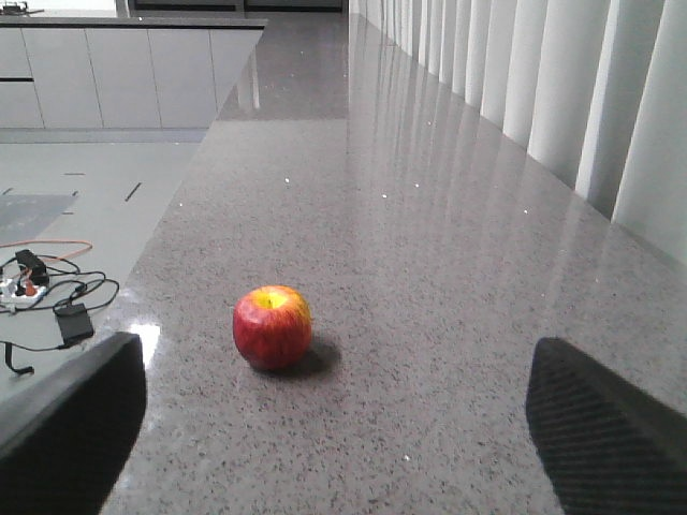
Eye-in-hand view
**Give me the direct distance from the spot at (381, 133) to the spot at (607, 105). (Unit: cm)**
49.4 cm.

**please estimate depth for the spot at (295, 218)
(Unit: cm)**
78.2 cm.

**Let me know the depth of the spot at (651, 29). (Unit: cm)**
72.1 cm.

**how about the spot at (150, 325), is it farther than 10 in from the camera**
Yes.

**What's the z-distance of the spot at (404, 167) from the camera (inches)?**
38.6 in.

